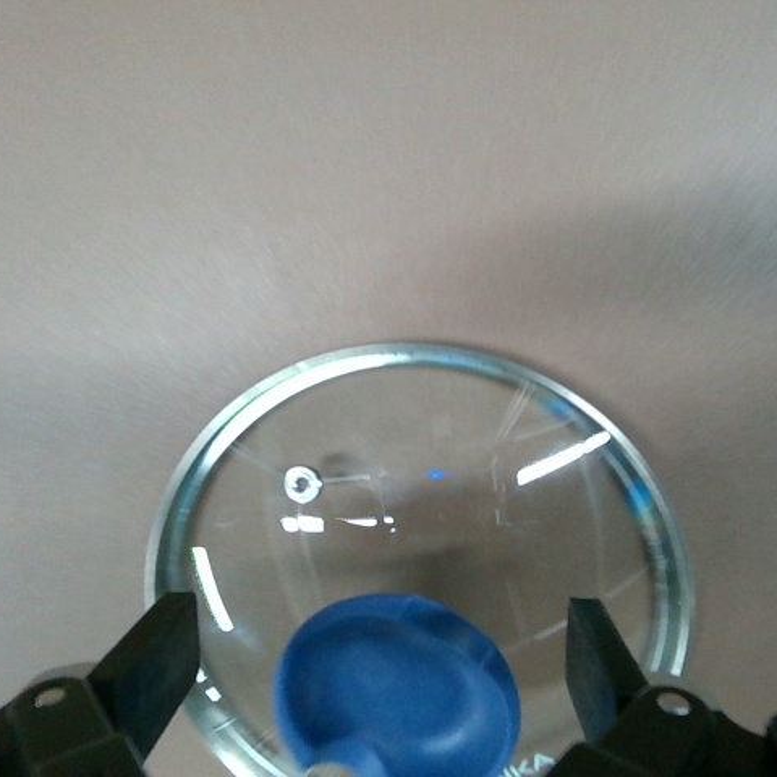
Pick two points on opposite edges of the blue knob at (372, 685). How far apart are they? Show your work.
Physical span: about 6.1 cm
Endpoints: (274, 685), (515, 685)
Span in the image = 515 - 274 = 241 px
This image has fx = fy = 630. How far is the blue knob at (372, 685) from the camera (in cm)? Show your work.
Distance from the camera = focal length * physical span / span in the image = 630 * 6.1 / 241 = 15.9 cm
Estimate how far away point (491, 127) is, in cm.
18.1
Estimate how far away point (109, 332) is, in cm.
20.2
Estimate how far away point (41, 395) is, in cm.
20.7
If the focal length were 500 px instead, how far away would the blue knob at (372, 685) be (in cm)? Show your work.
Distance from the camera = focal length * physical span / span in the image = 500 * 6.1 / 241 = 12.7 cm
